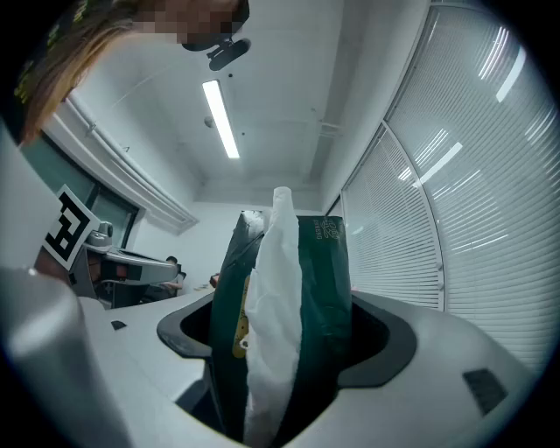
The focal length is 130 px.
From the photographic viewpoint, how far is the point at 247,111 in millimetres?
1769

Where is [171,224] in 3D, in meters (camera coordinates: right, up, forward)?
(-2.395, -0.011, 2.438)

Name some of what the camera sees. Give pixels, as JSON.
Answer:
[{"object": "packet", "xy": [297, 325]}]

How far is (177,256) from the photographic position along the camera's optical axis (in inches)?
95.92

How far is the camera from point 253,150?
2545 mm

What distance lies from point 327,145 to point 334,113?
0.68 meters

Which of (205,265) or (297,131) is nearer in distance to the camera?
(297,131)

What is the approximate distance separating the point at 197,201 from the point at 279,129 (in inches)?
98.40

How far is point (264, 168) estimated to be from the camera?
3.06 m

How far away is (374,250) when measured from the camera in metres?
1.03

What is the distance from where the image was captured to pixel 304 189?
3161 mm

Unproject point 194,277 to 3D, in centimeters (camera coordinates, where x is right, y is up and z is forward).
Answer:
(-175.2, -110.1, 231.4)

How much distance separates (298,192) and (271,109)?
6.041 feet

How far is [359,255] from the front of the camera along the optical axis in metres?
1.26

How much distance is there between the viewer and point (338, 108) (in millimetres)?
1662

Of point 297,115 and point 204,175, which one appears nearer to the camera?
point 297,115

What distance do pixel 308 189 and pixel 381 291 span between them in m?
2.73

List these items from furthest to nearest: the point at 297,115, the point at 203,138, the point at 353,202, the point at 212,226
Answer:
1. the point at 212,226
2. the point at 203,138
3. the point at 297,115
4. the point at 353,202
